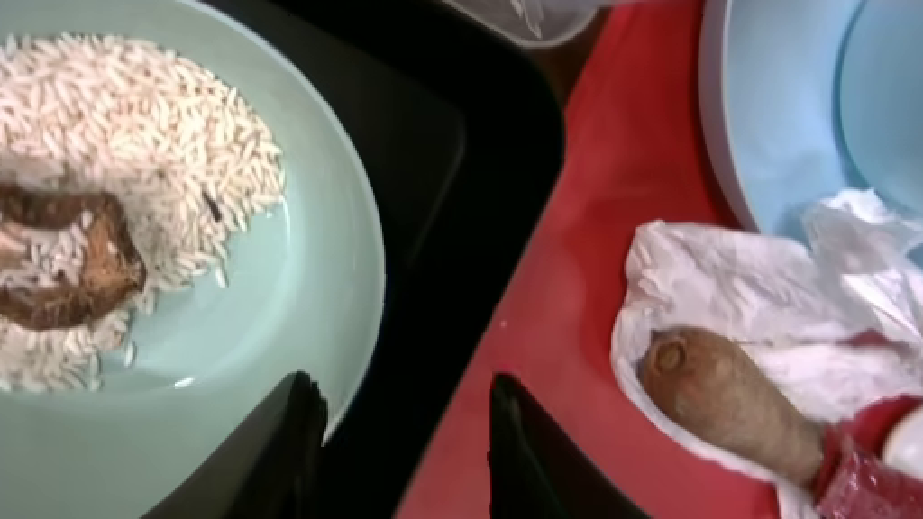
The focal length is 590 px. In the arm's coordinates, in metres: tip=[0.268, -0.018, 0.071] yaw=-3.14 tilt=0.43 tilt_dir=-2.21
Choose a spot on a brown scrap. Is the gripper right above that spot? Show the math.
Brown scrap: pixel (18, 247)
Going straight down, the gripper lands at: (329, 278)
Gap right in the picture ≈ -0.068 m
Gap up in the picture ≈ 0.020 m
Picture right, in the arm's axes = (cos(yaw), sin(yaw)) = (cos(-3.14), sin(-3.14)) = (-1.000, -0.002)
Picture up, in the arm's axes = (-sin(yaw), cos(yaw)) = (0.002, -1.000)
Move = gap right * picture right + gap up * picture up = -0.068 * (-1.000, -0.002) + 0.020 * (0.002, -1.000) = (0.068, -0.020) m
Target = tip + move = (0.268, -0.018) + (0.068, -0.020) = (0.336, -0.038) m
Distance to move = sqrt(0.068^2 + (-0.020)^2) = 0.071 m
Lined up (within 0.02 m)? 0.071 >= 0.02, so no
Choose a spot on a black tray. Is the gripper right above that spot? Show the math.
Black tray: pixel (442, 179)
Going straight down, the gripper lands at: (329, 278)
Gap right in the picture ≈ 0.034 m
Gap up in the picture ≈ 0.029 m
Picture right, in the arm's axes = (cos(yaw), sin(yaw)) = (cos(-3.14), sin(-3.14)) = (-1.000, -0.002)
Picture up, in the arm's axes = (-sin(yaw), cos(yaw)) = (0.002, -1.000)
Move = gap right * picture right + gap up * picture up = 0.034 * (-1.000, -0.002) + 0.029 * (0.002, -1.000) = (-0.034, -0.029) m
Target = tip + move = (0.268, -0.018) + (-0.034, -0.029) = (0.234, -0.047) m
Distance to move = sqrt((-0.034)^2 + (-0.029)^2) = 0.045 m
Lined up (within 0.02 m)? 0.045 >= 0.02, so no
